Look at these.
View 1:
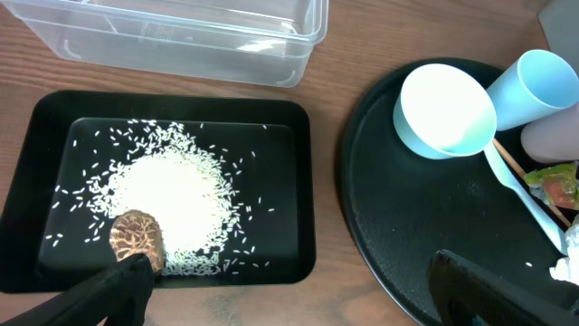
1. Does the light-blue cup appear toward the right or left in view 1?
right
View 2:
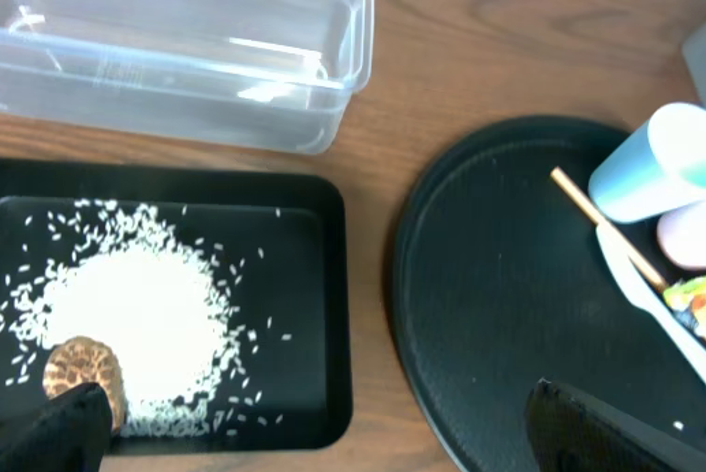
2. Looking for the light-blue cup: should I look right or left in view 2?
right
